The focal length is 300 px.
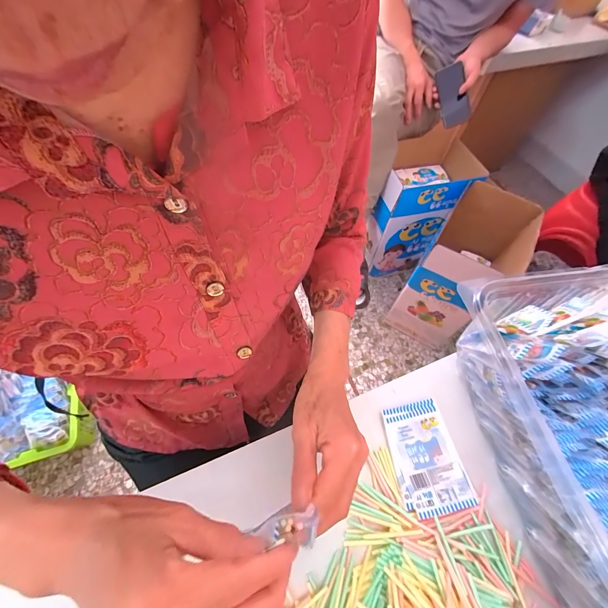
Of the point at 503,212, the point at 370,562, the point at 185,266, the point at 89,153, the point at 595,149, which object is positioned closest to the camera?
the point at 89,153

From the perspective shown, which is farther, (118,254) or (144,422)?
(144,422)

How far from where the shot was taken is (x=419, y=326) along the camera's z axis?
42.62 inches

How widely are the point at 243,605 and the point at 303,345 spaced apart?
0.34m

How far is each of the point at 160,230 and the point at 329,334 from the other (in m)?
0.19

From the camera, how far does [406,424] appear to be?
1.198 feet

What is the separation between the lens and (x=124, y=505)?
18.1cm

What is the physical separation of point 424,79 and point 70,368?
107.4 centimetres

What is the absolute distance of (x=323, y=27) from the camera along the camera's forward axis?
19.1 cm

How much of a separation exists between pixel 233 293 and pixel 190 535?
0.573 feet

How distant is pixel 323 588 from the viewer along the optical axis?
11.10 inches

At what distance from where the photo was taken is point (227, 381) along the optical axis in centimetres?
33.3

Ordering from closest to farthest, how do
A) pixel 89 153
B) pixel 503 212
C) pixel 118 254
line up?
pixel 89 153, pixel 118 254, pixel 503 212

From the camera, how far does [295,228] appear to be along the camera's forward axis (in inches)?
10.13

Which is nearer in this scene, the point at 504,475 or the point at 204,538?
the point at 204,538

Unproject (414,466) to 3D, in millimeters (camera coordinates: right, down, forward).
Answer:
(126, 186, 341)

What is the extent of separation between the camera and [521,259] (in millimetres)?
792

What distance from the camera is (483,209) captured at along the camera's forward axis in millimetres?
867

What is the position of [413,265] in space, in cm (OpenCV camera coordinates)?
(44.9, -15.8, 121.8)

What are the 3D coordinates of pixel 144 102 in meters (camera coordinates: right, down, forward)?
(-0.089, -0.113, 0.167)

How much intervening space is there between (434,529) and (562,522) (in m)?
0.11

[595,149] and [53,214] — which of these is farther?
[595,149]

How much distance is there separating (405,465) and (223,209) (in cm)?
33.4
